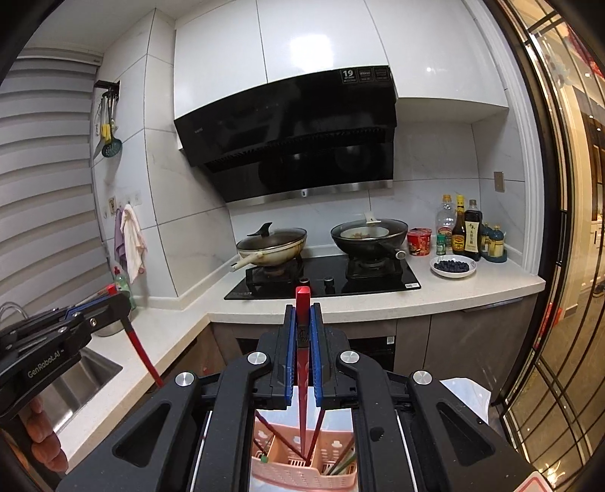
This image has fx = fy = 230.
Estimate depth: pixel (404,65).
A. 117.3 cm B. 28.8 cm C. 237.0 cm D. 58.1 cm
D.
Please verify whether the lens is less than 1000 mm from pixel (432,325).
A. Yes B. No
A.
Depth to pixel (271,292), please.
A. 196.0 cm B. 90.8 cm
B.
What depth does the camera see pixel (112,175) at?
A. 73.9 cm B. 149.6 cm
A.
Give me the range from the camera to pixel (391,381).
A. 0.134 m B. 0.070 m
B.
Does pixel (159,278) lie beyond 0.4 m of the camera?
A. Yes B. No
A.
